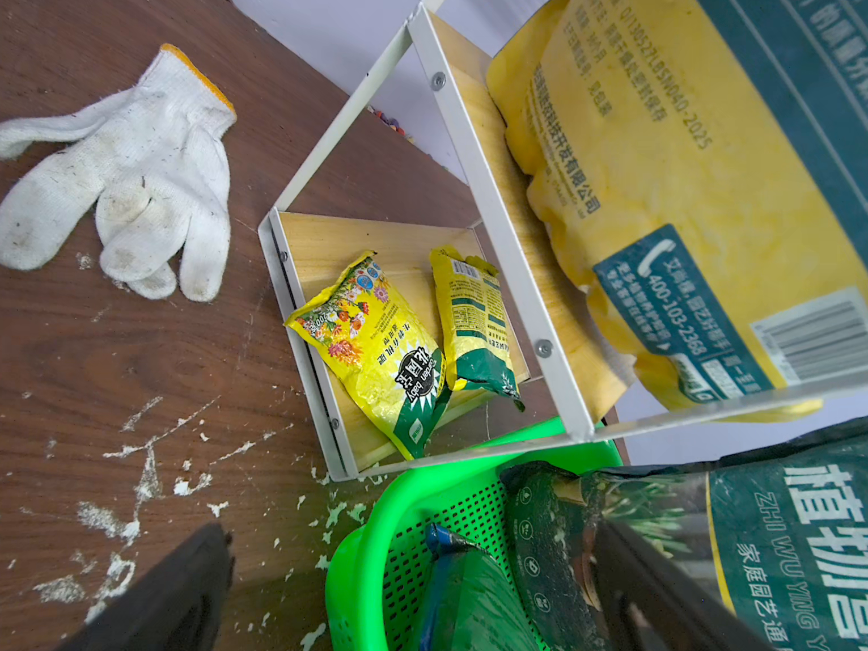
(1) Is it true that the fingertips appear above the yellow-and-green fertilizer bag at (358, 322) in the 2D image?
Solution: no
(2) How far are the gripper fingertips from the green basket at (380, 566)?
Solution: 0.112 metres
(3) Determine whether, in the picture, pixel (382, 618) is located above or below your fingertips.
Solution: below
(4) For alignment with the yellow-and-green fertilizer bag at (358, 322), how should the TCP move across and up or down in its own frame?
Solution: left: 0.035 metres and down: 0.038 metres
